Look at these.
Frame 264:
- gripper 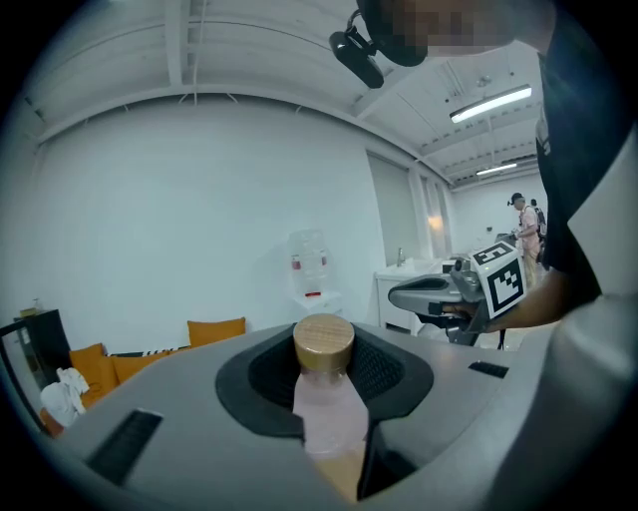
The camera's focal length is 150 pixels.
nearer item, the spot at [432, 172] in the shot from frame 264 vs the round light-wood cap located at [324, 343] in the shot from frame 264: the round light-wood cap located at [324, 343] in the shot from frame 264
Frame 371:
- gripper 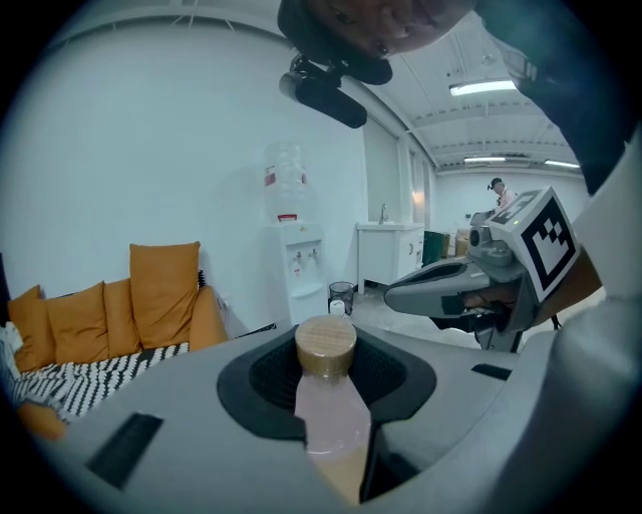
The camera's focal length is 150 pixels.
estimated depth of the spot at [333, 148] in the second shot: 139 centimeters
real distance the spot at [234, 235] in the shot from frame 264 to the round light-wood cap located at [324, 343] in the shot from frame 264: 122 centimeters
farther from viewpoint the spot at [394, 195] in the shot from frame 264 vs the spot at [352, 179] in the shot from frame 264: the spot at [394, 195] in the shot from frame 264
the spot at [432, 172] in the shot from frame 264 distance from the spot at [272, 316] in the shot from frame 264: 485 centimeters
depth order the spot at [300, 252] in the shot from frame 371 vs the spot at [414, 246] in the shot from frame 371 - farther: the spot at [414, 246] in the shot from frame 371
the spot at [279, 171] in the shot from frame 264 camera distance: 128 centimeters
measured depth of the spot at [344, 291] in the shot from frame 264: 158 centimeters
